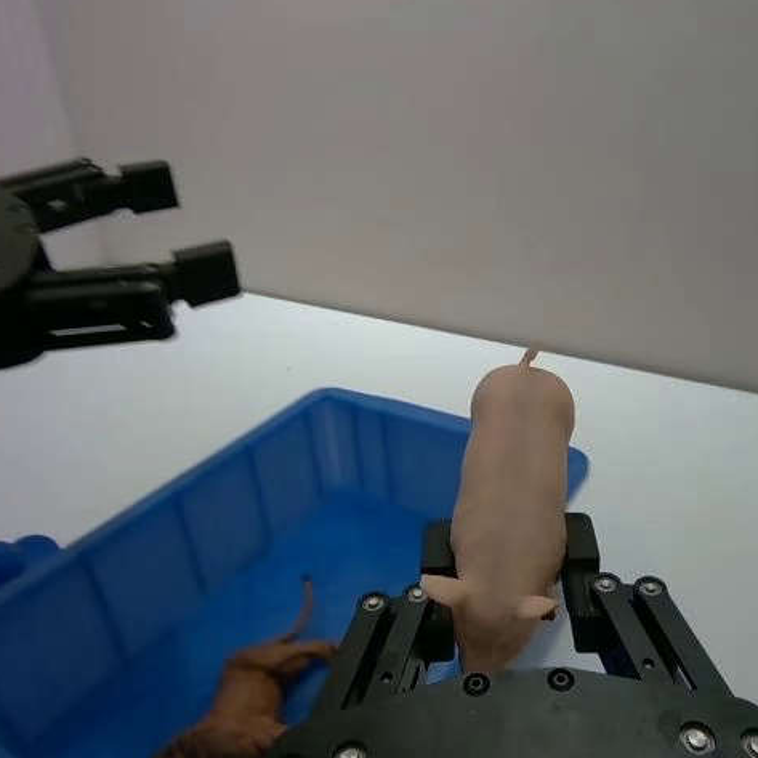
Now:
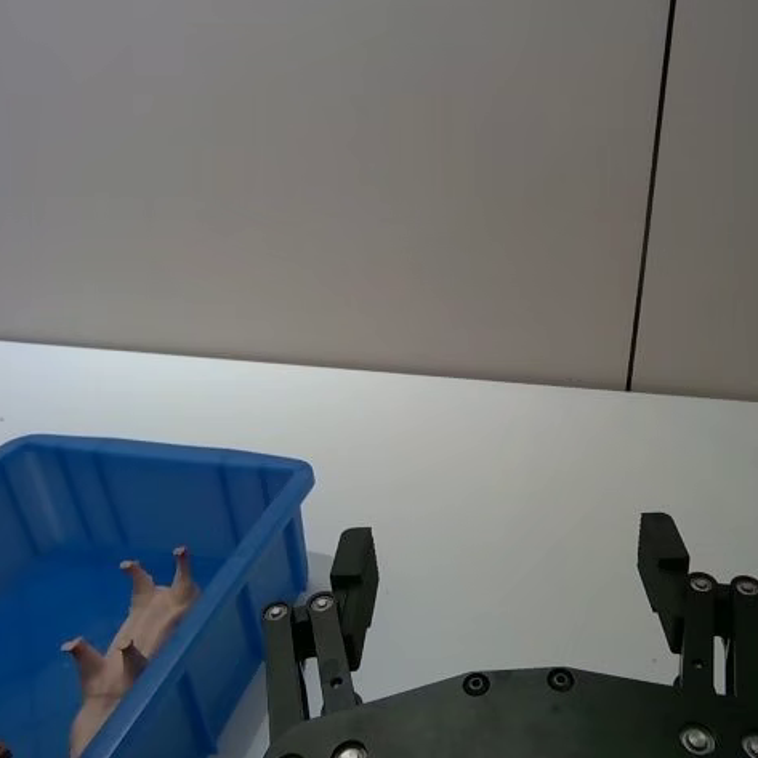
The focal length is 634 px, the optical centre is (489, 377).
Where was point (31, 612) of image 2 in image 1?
[316, 546]
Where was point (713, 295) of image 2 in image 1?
out of view
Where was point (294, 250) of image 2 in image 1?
[556, 236]
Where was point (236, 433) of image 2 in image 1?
hidden
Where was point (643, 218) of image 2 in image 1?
out of view
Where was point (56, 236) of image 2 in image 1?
[344, 210]
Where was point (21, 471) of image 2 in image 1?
[320, 419]
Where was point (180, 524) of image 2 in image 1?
[445, 491]
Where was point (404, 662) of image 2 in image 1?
hidden
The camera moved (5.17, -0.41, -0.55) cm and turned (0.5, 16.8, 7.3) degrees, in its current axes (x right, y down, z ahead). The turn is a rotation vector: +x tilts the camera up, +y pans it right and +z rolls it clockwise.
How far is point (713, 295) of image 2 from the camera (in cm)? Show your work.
Same point in image 1: out of view, so can't triangulate
Depth by eye ≈ 51.4 cm
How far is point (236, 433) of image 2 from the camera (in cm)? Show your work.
Same point in image 1: hidden, so can't triangulate
Depth by eye ≈ 48.7 cm
